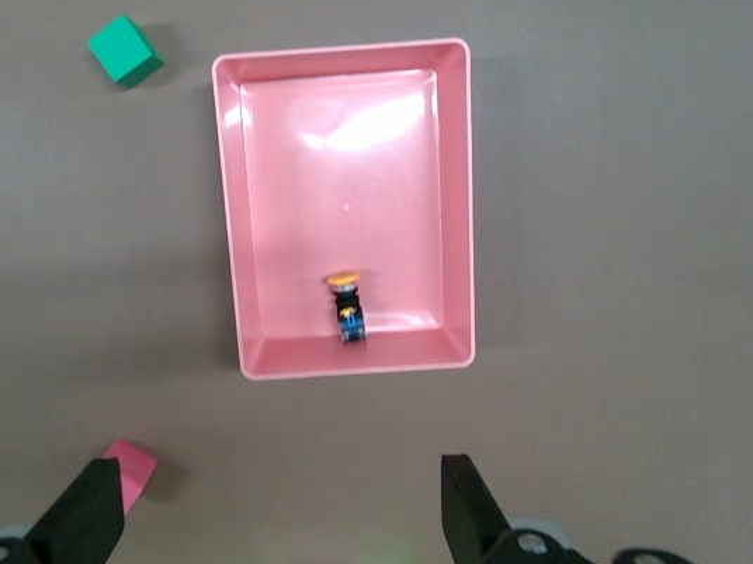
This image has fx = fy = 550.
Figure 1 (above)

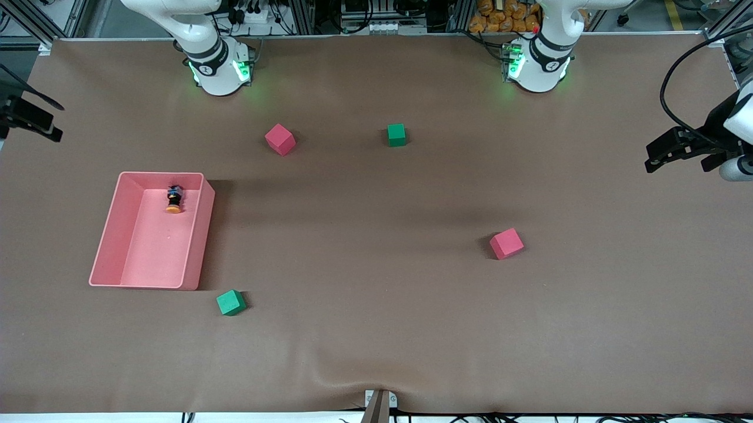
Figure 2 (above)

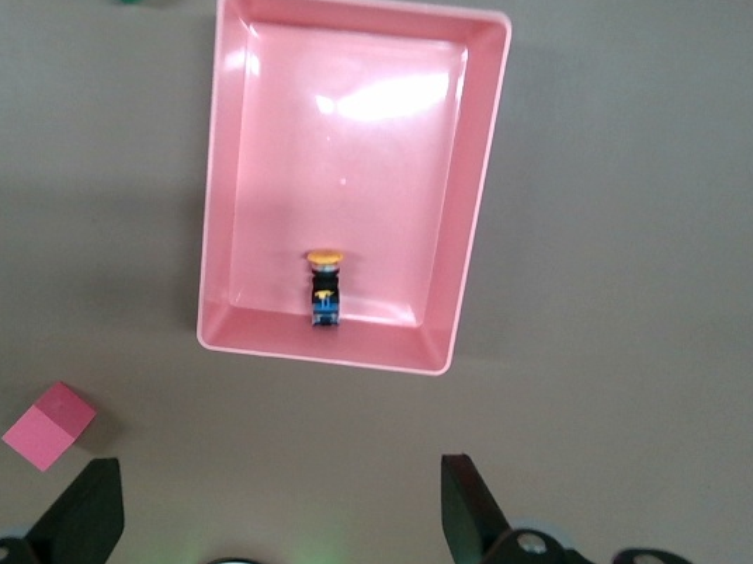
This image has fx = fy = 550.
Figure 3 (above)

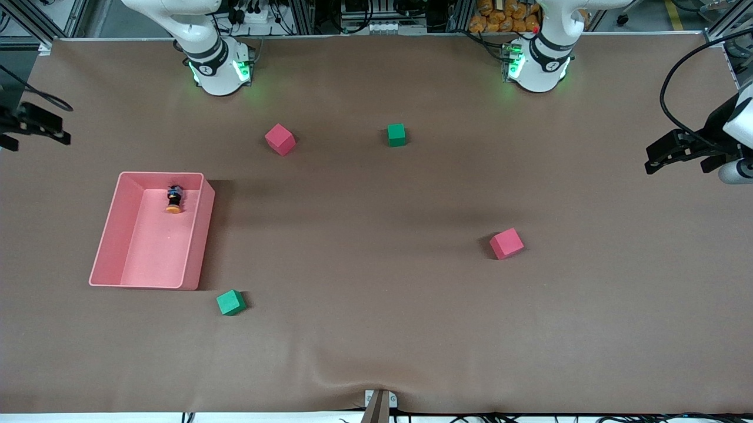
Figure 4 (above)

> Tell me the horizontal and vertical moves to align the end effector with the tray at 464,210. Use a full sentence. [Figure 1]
Getting the TCP in line with the tray at 464,210 takes 6.4 in right and 2.8 in up.
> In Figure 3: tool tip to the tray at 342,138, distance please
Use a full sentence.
The gap from the gripper tips to the tray at 342,138 is around 17.3 in.
